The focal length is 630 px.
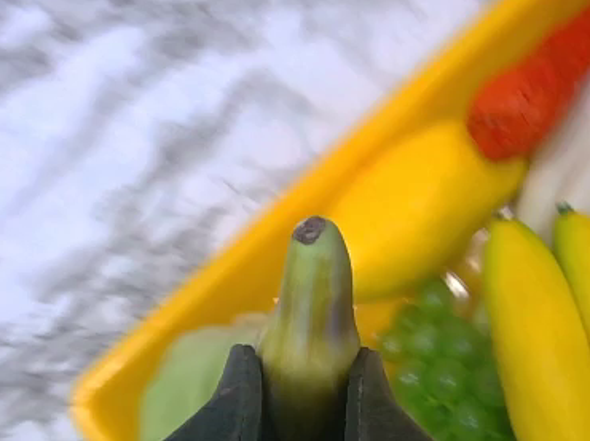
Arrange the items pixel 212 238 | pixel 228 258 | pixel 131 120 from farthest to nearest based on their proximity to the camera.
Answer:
pixel 131 120
pixel 212 238
pixel 228 258

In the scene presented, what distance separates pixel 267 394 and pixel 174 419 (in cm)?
15.8

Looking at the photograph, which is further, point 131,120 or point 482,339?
point 131,120

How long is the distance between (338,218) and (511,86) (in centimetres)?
9.3

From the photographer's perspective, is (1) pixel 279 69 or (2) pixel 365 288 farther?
(1) pixel 279 69

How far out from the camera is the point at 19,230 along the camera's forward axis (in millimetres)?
399

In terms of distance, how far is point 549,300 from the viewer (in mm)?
224

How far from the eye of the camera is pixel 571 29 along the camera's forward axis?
0.942 ft

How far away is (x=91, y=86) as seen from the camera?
1.321 ft

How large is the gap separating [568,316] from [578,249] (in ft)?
0.091

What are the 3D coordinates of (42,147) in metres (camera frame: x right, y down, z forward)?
(-0.156, -0.044, 0.405)

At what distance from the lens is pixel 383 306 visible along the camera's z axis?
0.329 m

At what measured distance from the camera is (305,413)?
101mm

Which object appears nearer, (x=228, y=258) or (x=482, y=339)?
(x=482, y=339)

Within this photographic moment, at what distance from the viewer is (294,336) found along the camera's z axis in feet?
0.401

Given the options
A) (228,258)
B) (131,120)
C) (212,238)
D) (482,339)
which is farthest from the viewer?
(131,120)

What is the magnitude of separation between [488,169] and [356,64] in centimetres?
11.6

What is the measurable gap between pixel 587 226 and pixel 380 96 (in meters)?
0.151

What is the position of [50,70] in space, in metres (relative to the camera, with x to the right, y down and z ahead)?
(-0.152, -0.092, 0.412)

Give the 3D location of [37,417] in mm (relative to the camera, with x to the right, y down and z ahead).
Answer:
(-153, 118, 374)

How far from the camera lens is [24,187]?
403 millimetres

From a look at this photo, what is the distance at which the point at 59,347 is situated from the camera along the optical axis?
37.8 centimetres

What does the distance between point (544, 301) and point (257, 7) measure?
0.818 ft
